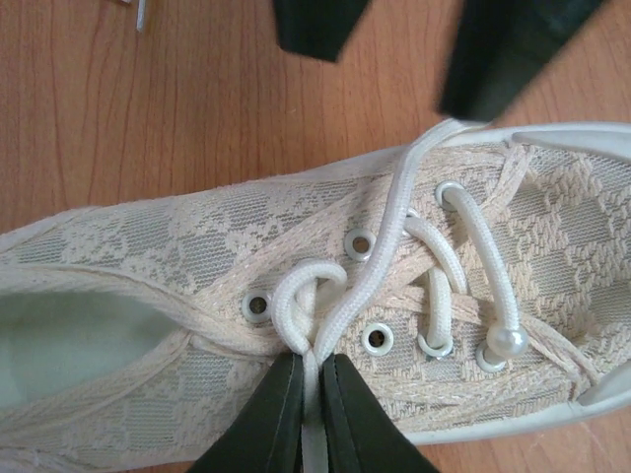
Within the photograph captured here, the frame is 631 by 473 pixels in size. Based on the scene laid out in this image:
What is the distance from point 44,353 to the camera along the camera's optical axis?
0.314 ft

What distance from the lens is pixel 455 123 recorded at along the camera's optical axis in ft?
0.370

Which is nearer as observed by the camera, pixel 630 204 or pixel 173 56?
pixel 630 204

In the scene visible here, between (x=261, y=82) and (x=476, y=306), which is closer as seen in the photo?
(x=476, y=306)

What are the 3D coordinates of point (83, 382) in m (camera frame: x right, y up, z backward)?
(-0.052, -0.033, -0.088)

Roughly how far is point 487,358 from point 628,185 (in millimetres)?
64

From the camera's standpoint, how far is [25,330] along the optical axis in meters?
0.095

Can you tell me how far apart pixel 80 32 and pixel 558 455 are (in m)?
0.271

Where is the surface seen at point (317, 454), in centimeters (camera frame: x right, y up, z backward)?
(0.1, -4.7, -8.3)

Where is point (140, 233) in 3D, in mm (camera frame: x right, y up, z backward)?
(-43, 1, -97)

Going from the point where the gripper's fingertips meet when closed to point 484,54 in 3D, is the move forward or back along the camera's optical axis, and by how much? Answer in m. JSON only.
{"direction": "back", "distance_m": 0.041}

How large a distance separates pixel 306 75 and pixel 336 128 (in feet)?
0.097

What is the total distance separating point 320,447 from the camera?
0.083 metres

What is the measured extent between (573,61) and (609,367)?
13.9cm

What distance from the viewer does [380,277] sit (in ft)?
0.305

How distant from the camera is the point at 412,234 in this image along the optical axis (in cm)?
10.3

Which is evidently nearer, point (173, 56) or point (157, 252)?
point (157, 252)

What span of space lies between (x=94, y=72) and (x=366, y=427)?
0.193m

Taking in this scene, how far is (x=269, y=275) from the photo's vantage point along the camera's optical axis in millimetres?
97

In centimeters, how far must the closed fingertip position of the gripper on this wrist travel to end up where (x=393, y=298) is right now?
2.8

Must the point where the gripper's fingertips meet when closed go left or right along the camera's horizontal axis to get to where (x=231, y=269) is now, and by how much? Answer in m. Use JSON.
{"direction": "left", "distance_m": 0.021}

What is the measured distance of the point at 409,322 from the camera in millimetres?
100

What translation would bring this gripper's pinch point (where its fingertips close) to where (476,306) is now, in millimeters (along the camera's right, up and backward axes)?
(43, 16, -6)

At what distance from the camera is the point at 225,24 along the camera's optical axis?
0.180 m

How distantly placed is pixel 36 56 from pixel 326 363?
0.654ft
